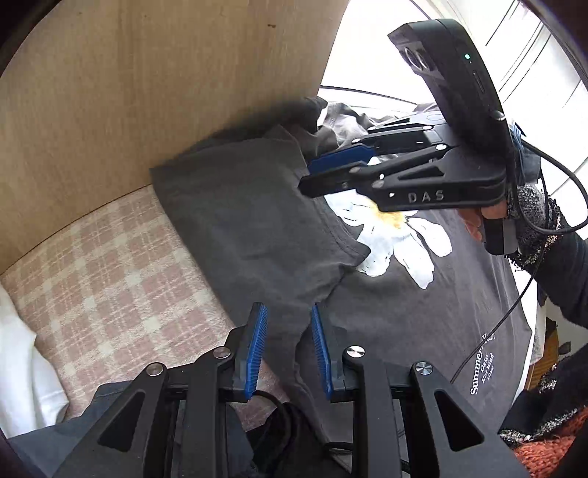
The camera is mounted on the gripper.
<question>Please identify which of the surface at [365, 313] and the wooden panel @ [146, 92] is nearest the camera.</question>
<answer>wooden panel @ [146, 92]</answer>
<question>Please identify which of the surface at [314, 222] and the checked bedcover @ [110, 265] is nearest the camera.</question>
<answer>checked bedcover @ [110, 265]</answer>
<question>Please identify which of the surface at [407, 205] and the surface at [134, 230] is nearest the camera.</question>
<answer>surface at [407, 205]</answer>
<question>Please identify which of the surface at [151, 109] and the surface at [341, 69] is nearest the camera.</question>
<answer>surface at [151, 109]</answer>
